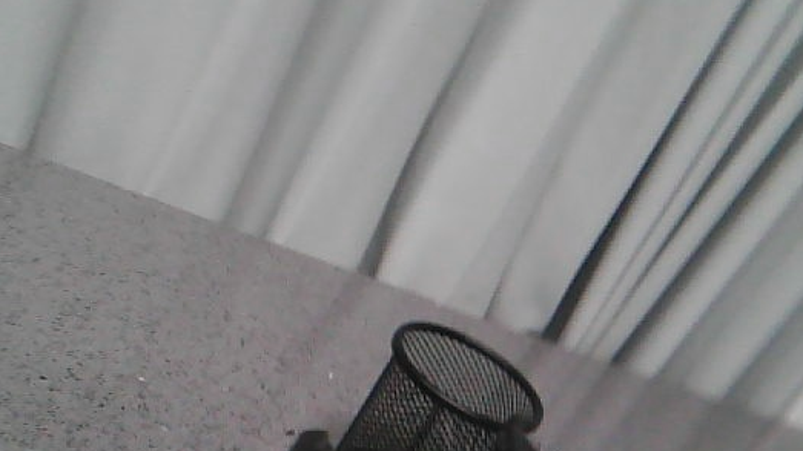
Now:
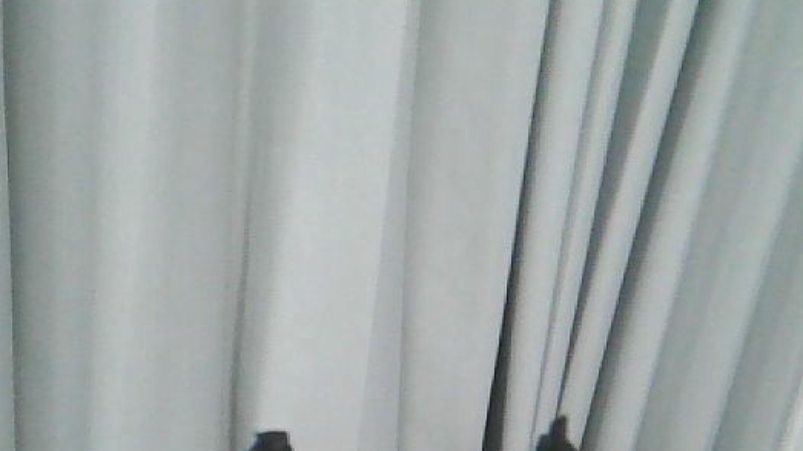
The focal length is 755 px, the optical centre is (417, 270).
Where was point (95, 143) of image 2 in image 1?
out of view
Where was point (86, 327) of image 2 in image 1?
[351, 31]
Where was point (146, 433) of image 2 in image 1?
[360, 132]
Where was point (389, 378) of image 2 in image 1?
[538, 174]
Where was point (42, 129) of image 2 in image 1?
out of view
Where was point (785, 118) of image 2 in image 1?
out of view
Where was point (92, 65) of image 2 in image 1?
out of view
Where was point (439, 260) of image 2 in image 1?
[607, 100]
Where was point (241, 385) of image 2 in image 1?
[428, 134]
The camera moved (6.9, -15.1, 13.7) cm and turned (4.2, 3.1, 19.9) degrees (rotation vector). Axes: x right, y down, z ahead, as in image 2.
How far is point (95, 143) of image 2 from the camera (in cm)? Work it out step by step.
Same point in image 1: out of view, so can't triangulate
Depth ≈ 45.5 cm
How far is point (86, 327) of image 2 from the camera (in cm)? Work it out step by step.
Same point in image 1: (351, 31)
Lens distortion: small
Without the rotation = (351, 31) rotated by (-4.2, -3.1, -19.9) degrees = (245, 131)
Shift in y = 131 − 327 = -196 px
Pixels from centre = 131 − 270 = -139 px
Depth = (focal length × move down − pixels from centre × move ahead) / shift = (755 × (-15.1) − (-139) × 13.7) / (-196) = (-11400.5 − (-1904.3)) / (-196) = -9496.2 / (-196) = 48.5 cm
